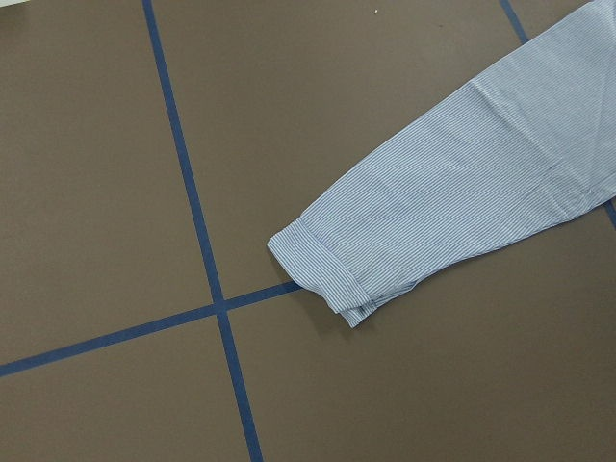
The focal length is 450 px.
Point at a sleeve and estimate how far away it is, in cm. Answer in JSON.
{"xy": [512, 158], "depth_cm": 46.1}
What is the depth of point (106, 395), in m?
0.390
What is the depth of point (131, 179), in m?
0.447
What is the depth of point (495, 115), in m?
0.474
